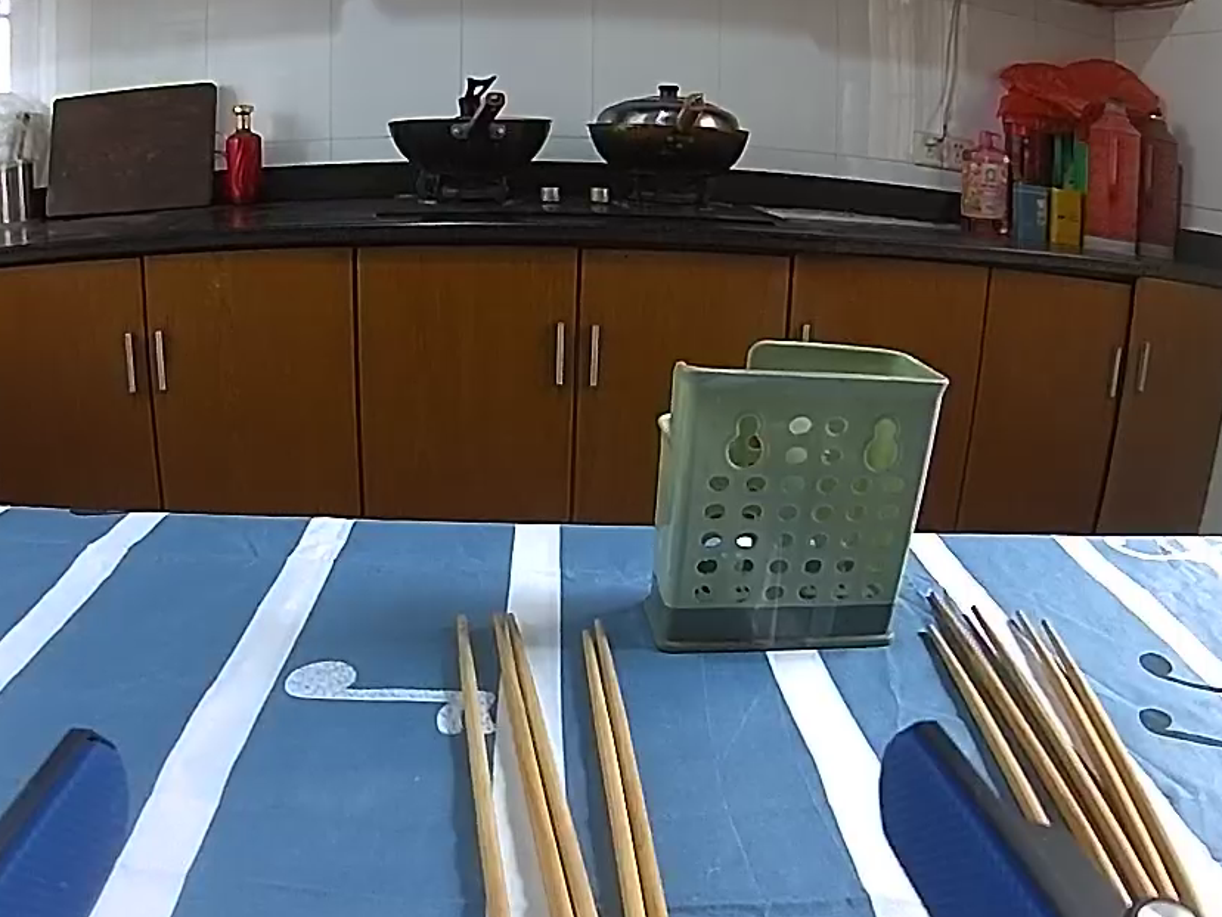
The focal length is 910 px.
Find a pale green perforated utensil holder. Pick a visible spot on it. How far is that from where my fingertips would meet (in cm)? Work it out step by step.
Where the fingertips would meet: at (508, 723), depth: about 13.1 cm
Pale green perforated utensil holder: at (794, 465), depth: about 39.6 cm
Ahead = object depth - fingertip depth = 39.6 - 13.1 = 26.5 cm
Right of the fingertips: about 12.9 cm
Down from the fingertips: about -4.4 cm
Straight-line distance = sqrt(ahead^2 + right^2 + down^2) = sqrt(26.5^2 + 12.9^2 + (-4.4)^2) = 29.8 cm
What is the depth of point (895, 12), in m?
1.82
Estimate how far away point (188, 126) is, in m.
1.81
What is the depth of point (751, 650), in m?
0.43
